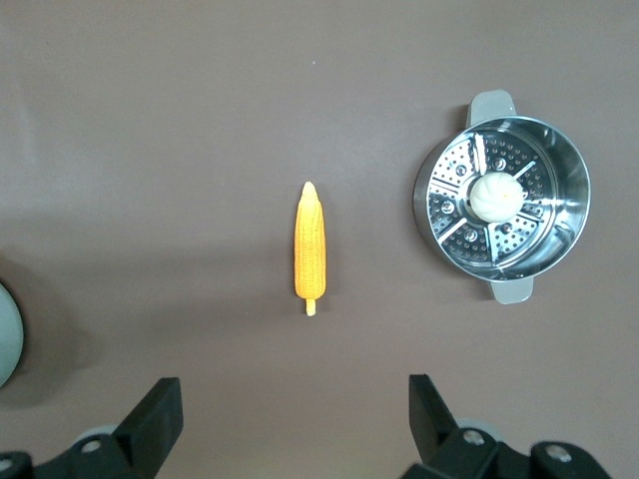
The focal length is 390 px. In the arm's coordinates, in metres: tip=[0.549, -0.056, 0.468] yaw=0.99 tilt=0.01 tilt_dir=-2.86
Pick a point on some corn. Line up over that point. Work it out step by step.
Corn: pixel (311, 254)
Where the gripper would land: (314, 249)
Offset right in the picture ≈ -0.005 m
Offset up in the picture ≈ -0.008 m
Picture right, in the arm's axes = (cos(yaw), sin(yaw)) = (cos(0.99), sin(0.99)) = (0.549, 0.836)
Picture up, in the arm's axes = (-sin(yaw), cos(yaw)) = (-0.836, 0.549)
Move = offset right · picture right + offset up · picture up = -0.005 · (0.549, 0.836) + (-0.008) · (-0.836, 0.549) = (0.004, -0.009) m
New position = tip + move = (0.549, -0.056) + (0.004, -0.009) = (0.553, -0.065) m
Distance to move = √(0.004² + (-0.009)²) = 0.010 m
Lined up already (within 0.02 m)? 0.010 < 0.02, so yes
